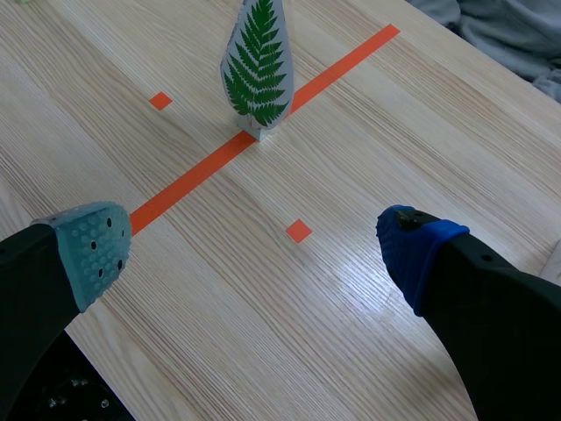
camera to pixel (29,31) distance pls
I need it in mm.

411

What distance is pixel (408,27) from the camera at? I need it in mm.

489

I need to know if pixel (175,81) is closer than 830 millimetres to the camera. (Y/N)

Y

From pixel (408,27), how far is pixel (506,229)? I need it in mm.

314

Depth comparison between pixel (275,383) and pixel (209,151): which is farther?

pixel (209,151)

